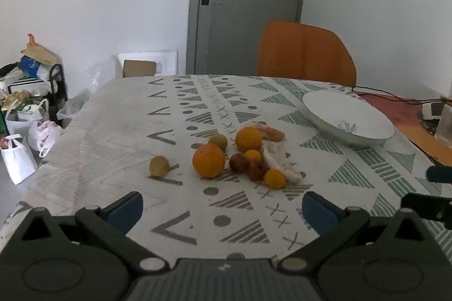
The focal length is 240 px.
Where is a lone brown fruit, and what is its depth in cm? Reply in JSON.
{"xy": [158, 166], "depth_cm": 28.7}
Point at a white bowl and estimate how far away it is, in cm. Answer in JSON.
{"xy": [369, 130], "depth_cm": 44.1}
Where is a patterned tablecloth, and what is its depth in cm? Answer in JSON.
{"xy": [194, 101], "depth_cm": 48.5}
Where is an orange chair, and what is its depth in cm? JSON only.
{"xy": [304, 55], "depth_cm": 93.6}
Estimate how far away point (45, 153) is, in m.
1.243
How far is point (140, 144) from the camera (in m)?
0.341
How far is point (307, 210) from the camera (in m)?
0.128
